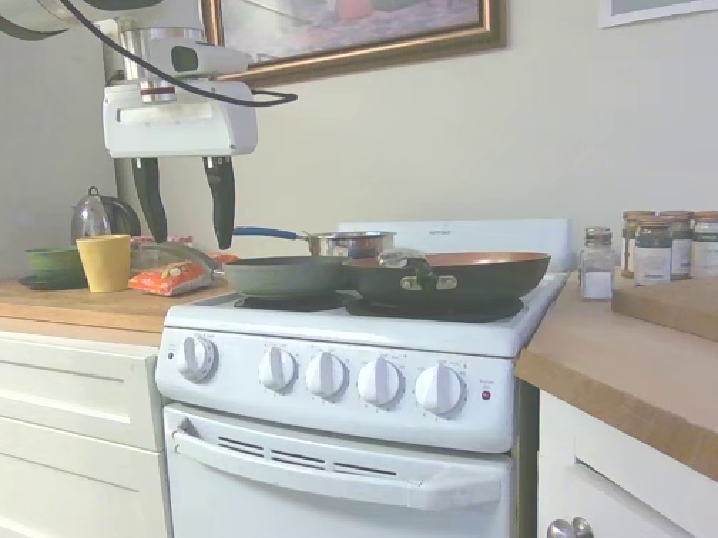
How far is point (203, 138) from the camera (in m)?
0.571
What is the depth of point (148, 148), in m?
0.613
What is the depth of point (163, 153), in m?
0.605
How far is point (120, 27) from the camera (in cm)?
55.6
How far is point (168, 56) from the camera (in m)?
0.544
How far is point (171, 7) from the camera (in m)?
0.545
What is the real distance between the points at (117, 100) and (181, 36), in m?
0.118
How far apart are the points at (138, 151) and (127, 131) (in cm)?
2.6
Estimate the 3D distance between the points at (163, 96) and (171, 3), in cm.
8.7
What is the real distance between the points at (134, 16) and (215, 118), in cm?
11.9
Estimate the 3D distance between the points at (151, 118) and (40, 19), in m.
0.133
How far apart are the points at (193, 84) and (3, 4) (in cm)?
17.4
